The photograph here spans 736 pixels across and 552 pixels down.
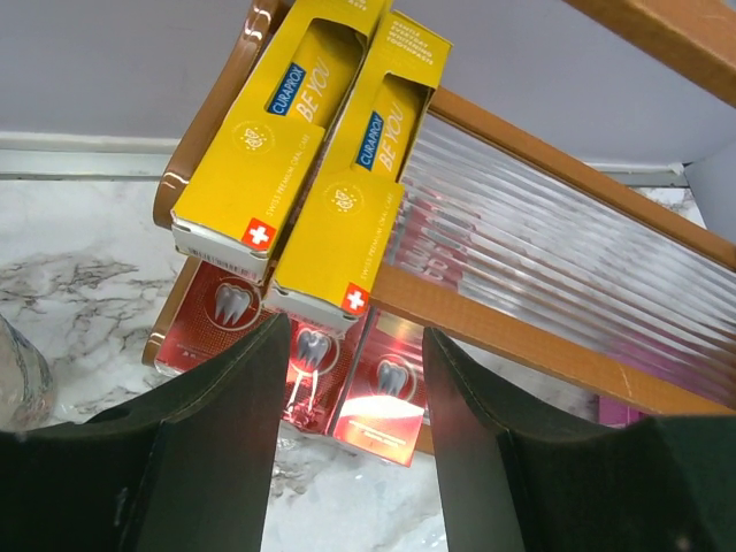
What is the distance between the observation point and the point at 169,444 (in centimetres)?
6.2

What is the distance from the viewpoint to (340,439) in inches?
10.82

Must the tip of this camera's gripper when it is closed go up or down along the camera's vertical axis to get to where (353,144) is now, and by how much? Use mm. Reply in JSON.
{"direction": "up", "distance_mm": 75}

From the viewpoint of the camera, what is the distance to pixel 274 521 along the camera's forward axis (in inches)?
12.00

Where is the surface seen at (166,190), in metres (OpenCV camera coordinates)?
(-0.081, -0.036, 0.178)

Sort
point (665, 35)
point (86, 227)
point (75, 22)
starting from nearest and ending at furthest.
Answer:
point (665, 35), point (75, 22), point (86, 227)

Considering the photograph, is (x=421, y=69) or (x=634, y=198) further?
(x=634, y=198)

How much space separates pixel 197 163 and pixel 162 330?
0.13 m

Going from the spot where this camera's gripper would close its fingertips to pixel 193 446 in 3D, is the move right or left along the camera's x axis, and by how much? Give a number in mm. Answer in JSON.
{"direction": "left", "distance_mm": 22}

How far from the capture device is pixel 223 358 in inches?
4.43

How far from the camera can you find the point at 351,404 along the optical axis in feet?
0.93

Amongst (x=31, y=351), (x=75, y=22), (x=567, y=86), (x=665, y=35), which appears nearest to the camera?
(x=665, y=35)

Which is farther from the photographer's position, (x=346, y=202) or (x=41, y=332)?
(x=41, y=332)

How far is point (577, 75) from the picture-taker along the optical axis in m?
0.39

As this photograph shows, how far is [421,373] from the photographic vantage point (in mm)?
307

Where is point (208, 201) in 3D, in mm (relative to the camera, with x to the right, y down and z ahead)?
(-56, -28, 156)

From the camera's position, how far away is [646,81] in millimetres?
419

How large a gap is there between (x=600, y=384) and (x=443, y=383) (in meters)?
0.17

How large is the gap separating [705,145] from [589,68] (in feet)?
1.02

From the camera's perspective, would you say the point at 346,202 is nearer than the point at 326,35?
Yes

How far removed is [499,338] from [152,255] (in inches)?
10.01

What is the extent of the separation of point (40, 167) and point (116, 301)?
11.8 cm

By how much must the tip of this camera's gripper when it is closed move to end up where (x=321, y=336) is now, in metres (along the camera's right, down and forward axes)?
(-0.026, 0.017, 0.143)

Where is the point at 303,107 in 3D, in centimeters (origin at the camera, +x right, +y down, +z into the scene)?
(-2.9, -7.5, 19.3)

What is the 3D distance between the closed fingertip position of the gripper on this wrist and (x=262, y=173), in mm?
70

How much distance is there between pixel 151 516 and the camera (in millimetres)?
60

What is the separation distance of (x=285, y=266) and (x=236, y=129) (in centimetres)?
5.7
